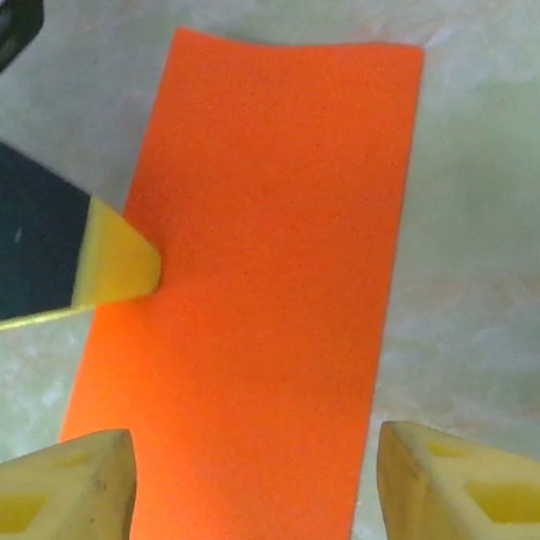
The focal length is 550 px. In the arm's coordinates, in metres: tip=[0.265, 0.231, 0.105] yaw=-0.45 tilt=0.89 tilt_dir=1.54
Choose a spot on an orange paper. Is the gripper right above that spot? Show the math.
Orange paper: at (236, 374)
Where the gripper would land: (393, 444)
Error right in the image ≈ -0.052 m
Error up in the image ≈ 0.025 m
Image right, in the arm's axes = (cos(yaw), sin(yaw)) = (cos(-0.45), sin(-0.45)) = (0.900, -0.435)
Image up, in the arm's axes = (-sin(yaw), cos(yaw)) = (0.435, 0.900)
Move = error right · image right + error up · image up = -0.052 · (0.900, -0.435) + 0.025 · (0.435, 0.900) = (-0.036, 0.045) m
Target = tip + move = (0.265, 0.231) + (-0.036, 0.045) = (0.229, 0.276) m
Distance to move = √((-0.036)² + 0.045²) = 0.058 m
Lined up (within 0.02 m)? 0.058 ≥ 0.02, so no
